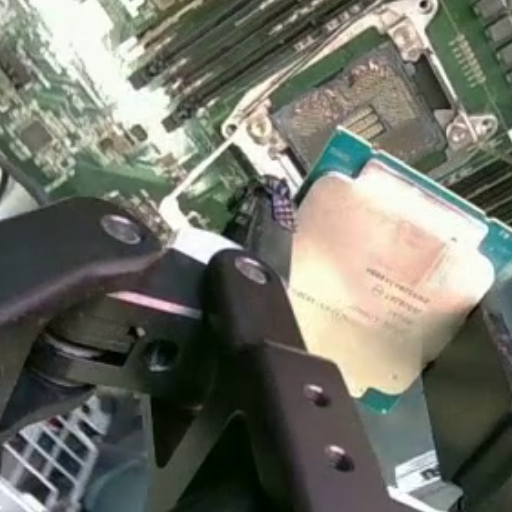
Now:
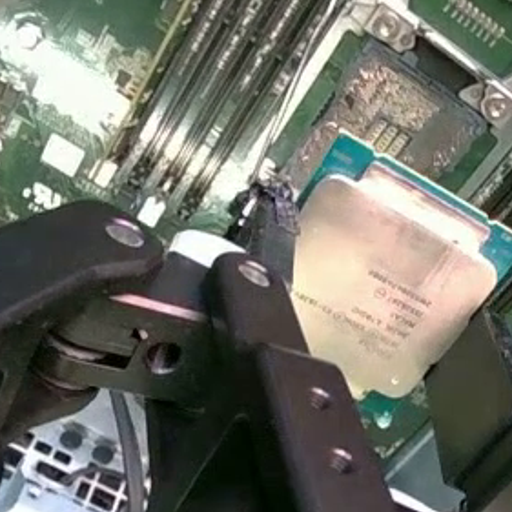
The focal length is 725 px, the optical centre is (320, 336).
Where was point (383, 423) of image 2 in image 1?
hidden
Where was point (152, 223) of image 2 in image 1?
[154, 110]
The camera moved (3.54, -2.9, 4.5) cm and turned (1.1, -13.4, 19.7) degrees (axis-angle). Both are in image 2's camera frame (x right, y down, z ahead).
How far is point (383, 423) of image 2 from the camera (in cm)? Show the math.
Same point in image 1: hidden, so can't triangulate
Estimated depth ≈ 31.2 cm
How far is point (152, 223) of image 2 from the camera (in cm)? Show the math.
Same point in image 1: (154, 110)
Lens distortion: small
With the camera's turn undone = (154, 110) rotated by (-1.1, 13.4, -19.7) degrees = (263, 171)
Parallax in x = 263 - 152 = 111 px
Pixels from centre = 263 - 320 = -57 px
Depth = (focal length * move right - pixels from centre * move ahead) / parallax = (725 * 3.54 - (-57) * 4.5) / 111 = (2566.5 - (-256.5)) / 111 = 2823 / 111 = 25.4 cm
